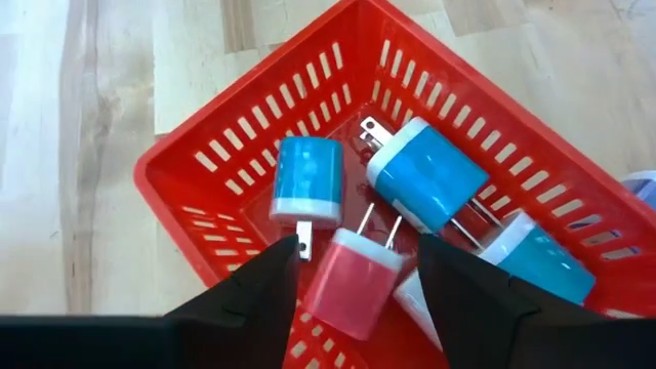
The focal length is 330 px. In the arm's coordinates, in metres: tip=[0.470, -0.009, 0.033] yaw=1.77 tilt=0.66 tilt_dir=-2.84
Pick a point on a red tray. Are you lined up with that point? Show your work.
Red tray: pixel (363, 66)
Going straight down, the gripper lands at: (361, 249)
Gap right in the picture ≈ 0.004 m
Gap up in the picture ≈ 0.081 m
Picture right, in the arm's axes = (cos(yaw), sin(yaw)) = (cos(1.77), sin(1.77)) = (-0.198, 0.980)
Picture up, in the arm's axes = (-sin(yaw), cos(yaw)) = (-0.980, -0.198)
Move = gap right × picture right + gap up × picture up = 0.004 × (-0.198, 0.980) + 0.081 × (-0.980, -0.198) = (-0.080, -0.012) m
Goal = tip + move = (0.470, -0.009) + (-0.080, -0.012) = (0.390, -0.021) m
Distance to move = √((-0.080)² + (-0.012)²) = 0.081 m
Lined up (within 0.02 m)? 0.081 ≥ 0.02, so no
